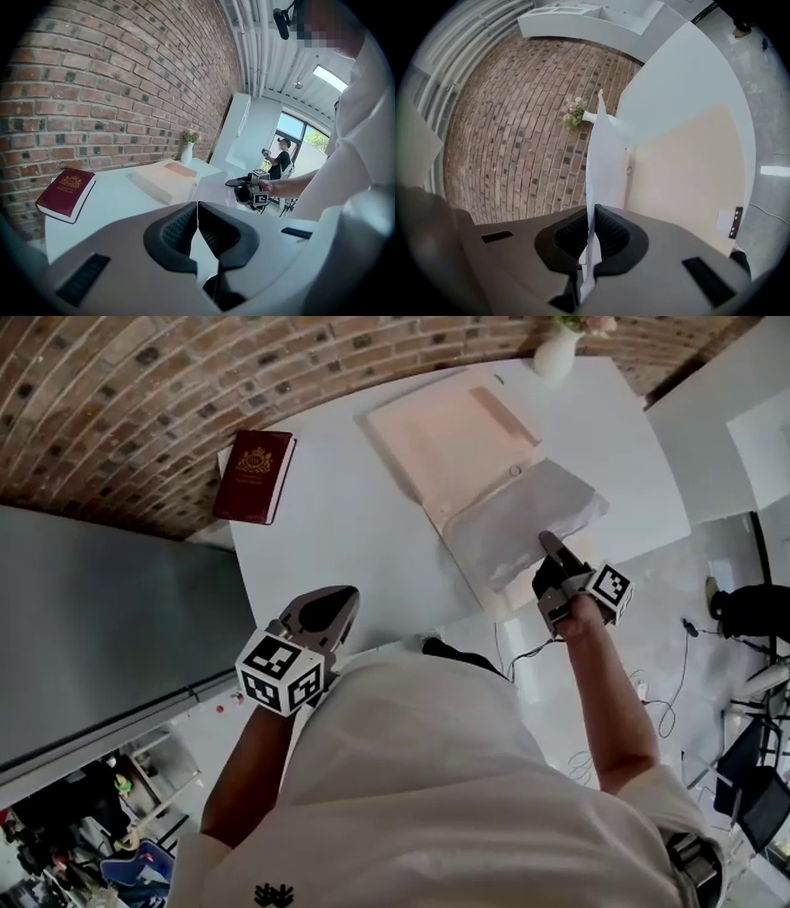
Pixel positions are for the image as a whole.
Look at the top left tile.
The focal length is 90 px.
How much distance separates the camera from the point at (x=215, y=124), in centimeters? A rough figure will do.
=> approximately 140 cm
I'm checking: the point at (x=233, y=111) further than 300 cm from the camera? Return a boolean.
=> false
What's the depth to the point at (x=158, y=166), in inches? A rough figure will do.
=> approximately 22 in
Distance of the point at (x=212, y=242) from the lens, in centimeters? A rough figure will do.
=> approximately 8 cm
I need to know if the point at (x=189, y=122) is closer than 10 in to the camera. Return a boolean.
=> false
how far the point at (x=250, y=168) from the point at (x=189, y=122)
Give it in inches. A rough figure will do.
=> approximately 101 in
